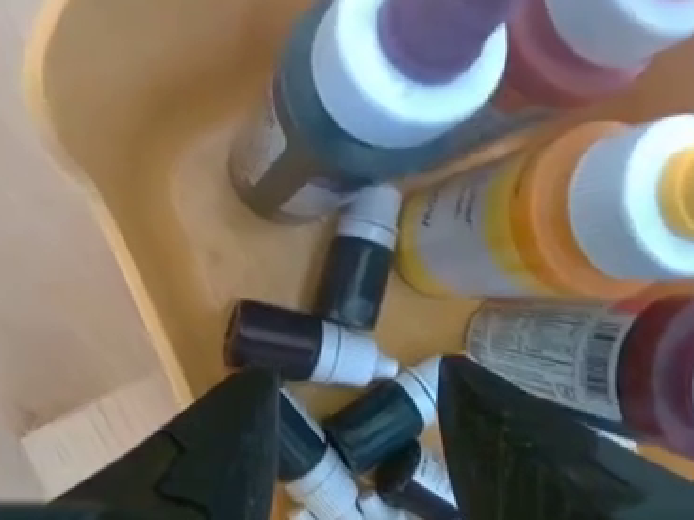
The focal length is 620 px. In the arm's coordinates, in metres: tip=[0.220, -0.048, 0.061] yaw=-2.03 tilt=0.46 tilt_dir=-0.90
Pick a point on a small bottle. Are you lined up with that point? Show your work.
Small bottle: pixel (276, 338)
Where the gripper would land: (292, 367)
Offset right in the image ≈ -0.005 m
Offset up in the image ≈ 0.009 m
Image right, in the arm's axes = (cos(yaw), sin(yaw)) = (cos(-2.03), sin(-2.03)) = (-0.443, -0.896)
Image up, in the arm's axes = (-sin(yaw), cos(yaw)) = (0.896, -0.443)
Move = offset right × image right + offset up × image up = -0.005 × (-0.443, -0.896) + 0.009 × (0.896, -0.443) = (0.010, 0.000) m
Target = tip + move = (0.220, -0.048) + (0.010, 0.000) = (0.230, -0.048) m
Distance to move = √(0.010² + 0.000²) = 0.010 m
Lined up (within 0.02 m)? 0.010 < 0.02, so yes
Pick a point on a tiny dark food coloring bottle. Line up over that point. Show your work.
Tiny dark food coloring bottle: pixel (357, 270)
Where the gripper would land: (292, 367)
Offset right in the image ≈ 0.018 m
Offset up in the image ≈ 0.028 m
Image right, in the arm's axes = (cos(yaw), sin(yaw)) = (cos(-2.03), sin(-2.03)) = (-0.443, -0.896)
Image up, in the arm's axes = (-sin(yaw), cos(yaw)) = (0.896, -0.443)
Move = offset right × image right + offset up × image up = 0.018 × (-0.443, -0.896) + 0.028 × (0.896, -0.443) = (0.017, -0.029) m
Target = tip + move = (0.220, -0.048) + (0.017, -0.029) = (0.237, -0.077) m
Distance to move = √(0.017² + (-0.029)²) = 0.034 m
Lined up before the move (within 0.02 m)? 0.034 ≥ 0.02, so no
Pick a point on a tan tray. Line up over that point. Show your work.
Tan tray: pixel (163, 27)
Where the gripper would land: (292, 367)
Offset right in the image ≈ -0.036 m
Offset up in the image ≈ 0.073 m
Image right, in the arm's axes = (cos(yaw), sin(yaw)) = (cos(-2.03), sin(-2.03)) = (-0.443, -0.896)
Image up, in the arm's axes = (-sin(yaw), cos(yaw)) = (0.896, -0.443)
Move = offset right × image right + offset up × image up = -0.036 × (-0.443, -0.896) + 0.073 × (0.896, -0.443) = (0.081, 0.000) m
Target = tip + move = (0.220, -0.048) + (0.081, 0.000) = (0.301, -0.048) m
Distance to move = √(0.081² + 0.000²) = 0.081 m
Lined up before the move (within 0.02 m)? 0.081 ≥ 0.02, so no
